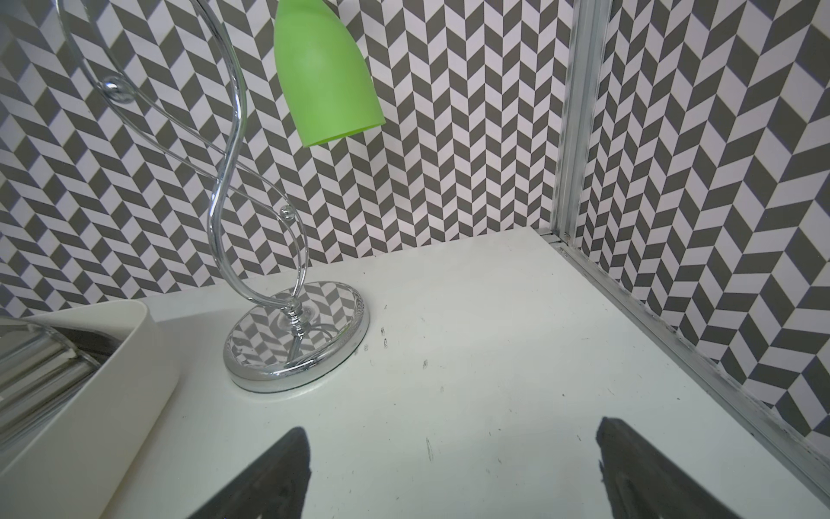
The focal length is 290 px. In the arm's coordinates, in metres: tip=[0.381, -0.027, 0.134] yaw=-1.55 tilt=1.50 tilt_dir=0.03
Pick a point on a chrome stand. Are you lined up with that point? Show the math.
Chrome stand: pixel (296, 331)
Spot straight below the gripper: below the picture
Offset right in the picture ~ -0.151 m
Offset up in the picture ~ 0.175 m
Picture right, in the arm's axes = (cos(yaw), sin(yaw)) = (cos(-1.55), sin(-1.55)) = (0.021, -1.000)
Picture up, in the arm's axes = (-sin(yaw), cos(yaw)) = (1.000, 0.021)
Move = offset right * picture right + offset up * picture up = -0.151 * (0.021, -1.000) + 0.175 * (1.000, 0.021) = (0.172, 0.155) m
Target = tip + move = (0.381, -0.027) + (0.172, 0.155) = (0.553, 0.128) m
Distance to move = sqrt(0.172**2 + 0.155**2) = 0.232 m
Lined up (within 0.02 m)? 0.232 >= 0.02, so no
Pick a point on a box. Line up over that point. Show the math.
Box: pixel (112, 360)
Spot straight below the gripper: below the picture
Offset right in the picture ~ -0.231 m
Offset up in the picture ~ 0.088 m
Picture right, in the arm's axes = (cos(yaw), sin(yaw)) = (cos(-1.55), sin(-1.55)) = (0.021, -1.000)
Picture up, in the arm's axes = (-sin(yaw), cos(yaw)) = (1.000, 0.021)
Move = offset right * picture right + offset up * picture up = -0.231 * (0.021, -1.000) + 0.088 * (1.000, 0.021) = (0.083, 0.233) m
Target = tip + move = (0.381, -0.027) + (0.083, 0.233) = (0.464, 0.206) m
Distance to move = sqrt(0.083**2 + 0.233**2) = 0.247 m
Lined up already (within 0.02 m)? 0.247 >= 0.02, so no
